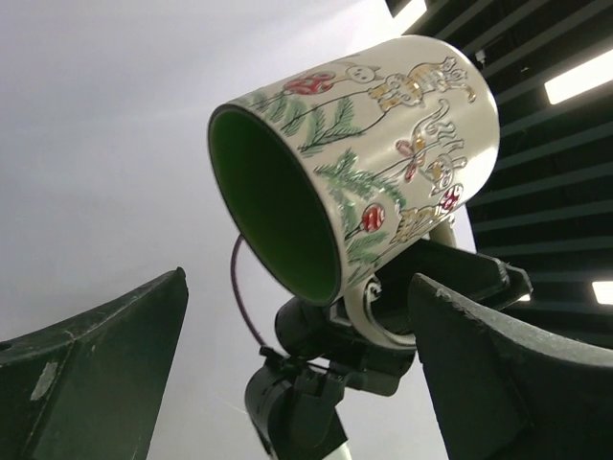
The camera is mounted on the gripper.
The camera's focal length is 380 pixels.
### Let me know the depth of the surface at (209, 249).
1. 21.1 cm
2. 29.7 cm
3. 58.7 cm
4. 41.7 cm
3

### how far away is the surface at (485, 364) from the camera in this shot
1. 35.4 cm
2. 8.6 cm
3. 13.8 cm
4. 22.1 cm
2

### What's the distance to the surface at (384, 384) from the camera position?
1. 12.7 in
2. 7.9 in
1

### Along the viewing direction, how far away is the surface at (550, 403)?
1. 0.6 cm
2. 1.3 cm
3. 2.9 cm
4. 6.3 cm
4

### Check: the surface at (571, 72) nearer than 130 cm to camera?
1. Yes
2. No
2

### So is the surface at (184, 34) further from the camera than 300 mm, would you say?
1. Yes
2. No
1

